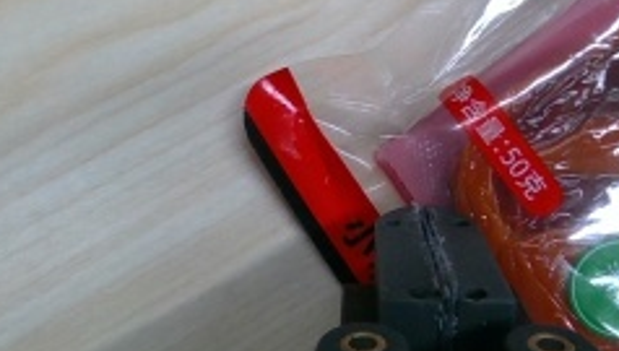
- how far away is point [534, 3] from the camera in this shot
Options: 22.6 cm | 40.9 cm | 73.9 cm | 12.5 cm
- 12.5 cm
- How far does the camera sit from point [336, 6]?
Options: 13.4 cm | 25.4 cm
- 13.4 cm
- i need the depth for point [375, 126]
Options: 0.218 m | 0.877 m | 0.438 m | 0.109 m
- 0.109 m
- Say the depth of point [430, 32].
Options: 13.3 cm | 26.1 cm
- 13.3 cm
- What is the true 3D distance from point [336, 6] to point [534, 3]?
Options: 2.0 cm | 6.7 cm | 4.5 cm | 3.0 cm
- 4.5 cm
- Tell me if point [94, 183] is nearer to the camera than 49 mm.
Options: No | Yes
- No
